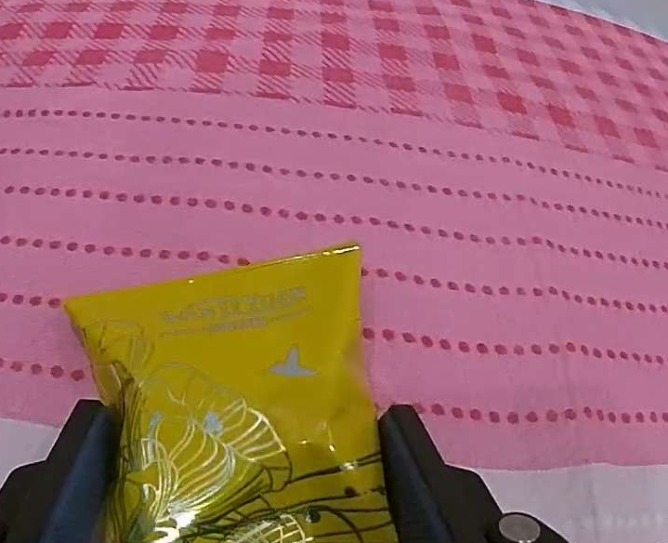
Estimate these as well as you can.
- I wonder if the spot at (x=462, y=177) is further away from the camera than the spot at (x=365, y=510).
[1] No [2] Yes
- 2
- Which object, the spot at (x=149, y=271) or the spot at (x=617, y=20), has more distance to the camera?
[1] the spot at (x=149, y=271) [2] the spot at (x=617, y=20)
- 2
- Between the spot at (x=540, y=190) and the spot at (x=479, y=282), which is at greater depth?
[1] the spot at (x=540, y=190) [2] the spot at (x=479, y=282)
- 1
- Along the viewing direction, how far away is the spot at (x=343, y=192)?
[1] 15.2 in [2] 32.5 in [3] 7.1 in
- 3
